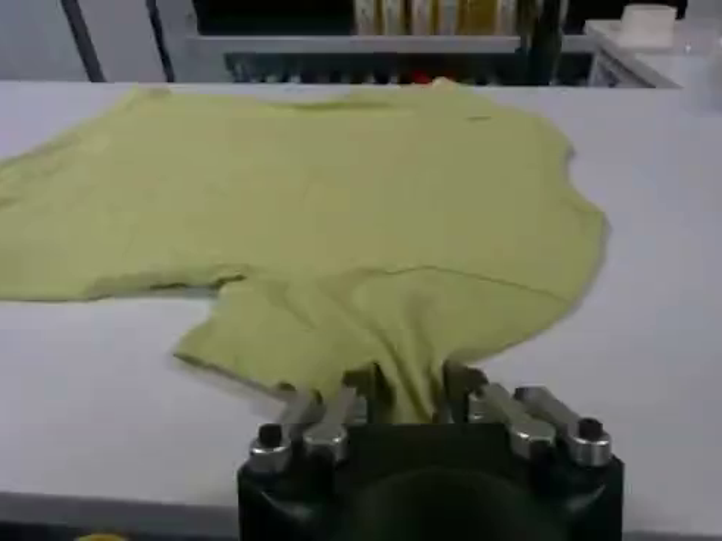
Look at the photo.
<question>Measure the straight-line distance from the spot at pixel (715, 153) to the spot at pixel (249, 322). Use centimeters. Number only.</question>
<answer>44.0</answer>
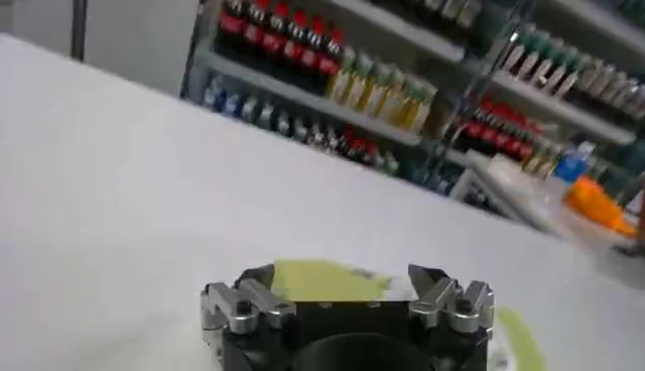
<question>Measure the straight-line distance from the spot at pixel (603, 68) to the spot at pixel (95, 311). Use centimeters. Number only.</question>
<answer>187.2</answer>
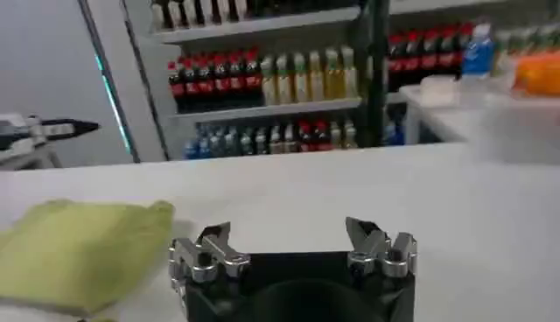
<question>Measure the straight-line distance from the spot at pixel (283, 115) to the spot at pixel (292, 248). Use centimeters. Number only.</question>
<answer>121.6</answer>
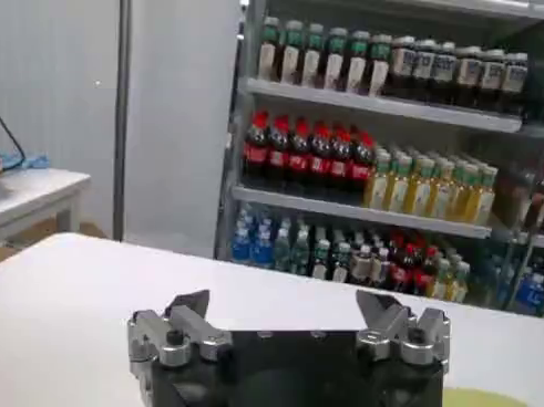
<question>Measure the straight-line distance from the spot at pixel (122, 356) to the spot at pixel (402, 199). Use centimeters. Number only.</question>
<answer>108.9</answer>
